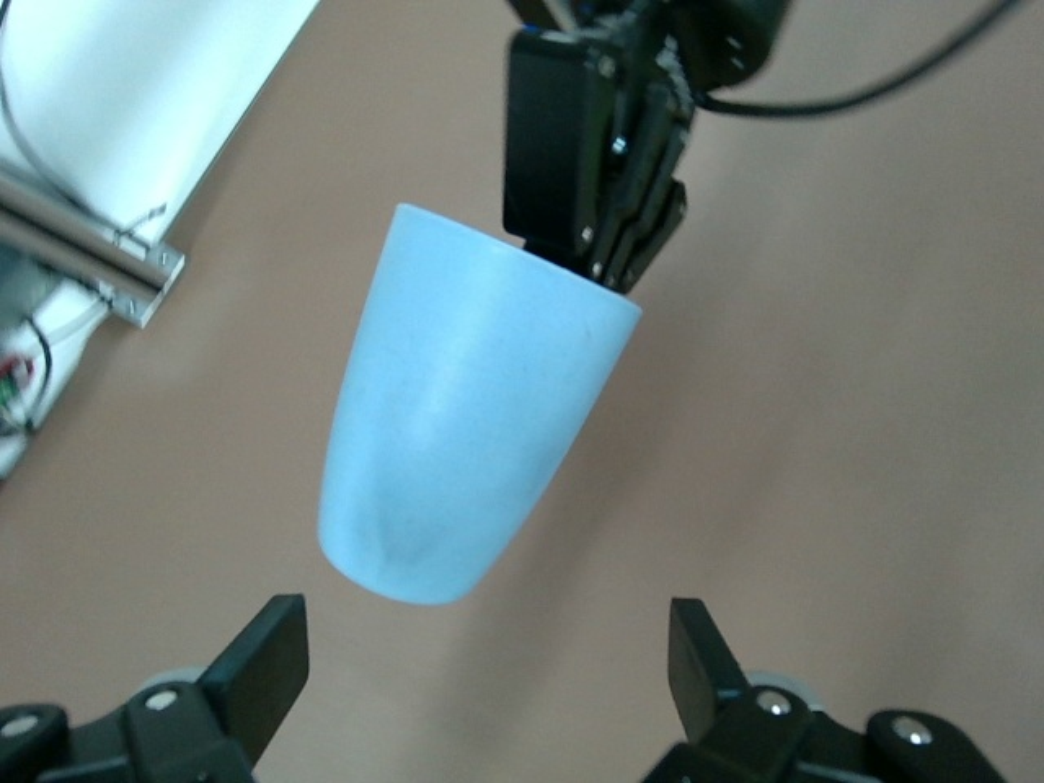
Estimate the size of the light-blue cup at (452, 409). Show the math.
True size ≈ 15.1 cm
Opposite edges: (373, 589), (523, 252)
Size in the image = √((523 − 373)² + (589 − 252)²) = 369 px
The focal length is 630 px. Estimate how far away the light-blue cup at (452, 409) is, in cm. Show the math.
Distance = focal length × true size / size in the image = 630 × 15.1 / 369 = 25.8 cm
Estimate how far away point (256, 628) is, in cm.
13.1
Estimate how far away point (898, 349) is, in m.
0.592
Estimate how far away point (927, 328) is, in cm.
59.4
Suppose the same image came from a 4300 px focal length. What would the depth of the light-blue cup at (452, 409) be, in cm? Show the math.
Distance = focal length × true size / size in the image = 4300 × 15.1 / 369 = 176.0 cm
